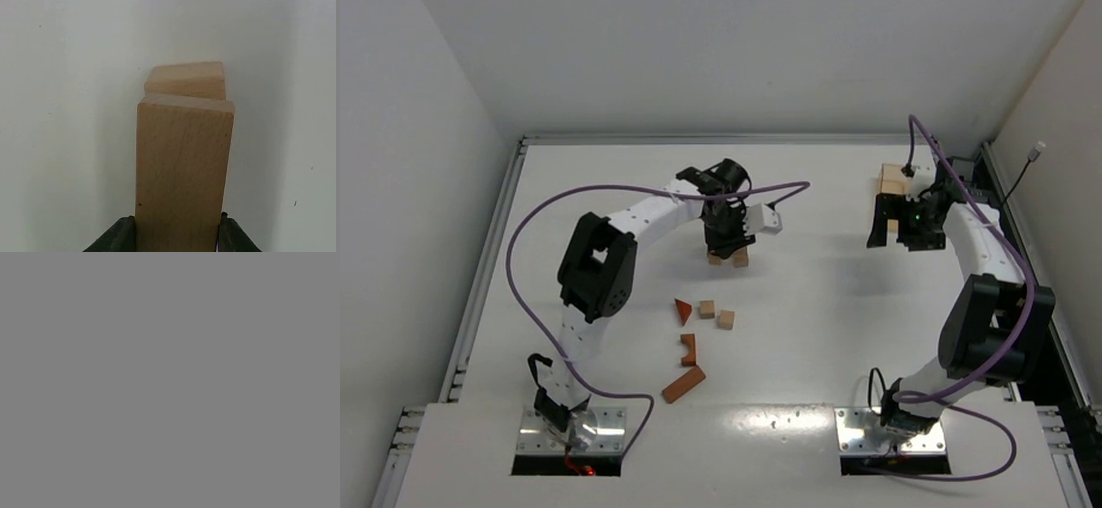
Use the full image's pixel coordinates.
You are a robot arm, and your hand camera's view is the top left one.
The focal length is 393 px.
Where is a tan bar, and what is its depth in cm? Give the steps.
Pixel: (183, 178)
Endpoints: (135, 203), (220, 213)
Span in the image = sqrt((220 - 135)^2 + (213 - 203)^2) = 86 px
Physical span: about 2.9 cm
Distance from the camera = focal length * physical span / span in the image = 393 * 2.9 / 86 = 13.3 cm
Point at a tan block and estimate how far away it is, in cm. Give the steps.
Pixel: (189, 80)
Endpoints: (146, 80), (224, 80)
Span in the image = 224 - 146 = 78 px
Physical span: about 2.9 cm
Distance from the camera = focal length * physical span / span in the image = 393 * 2.9 / 78 = 14.6 cm
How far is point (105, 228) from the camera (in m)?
0.21
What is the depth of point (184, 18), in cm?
15.8
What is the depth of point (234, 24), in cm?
15.9
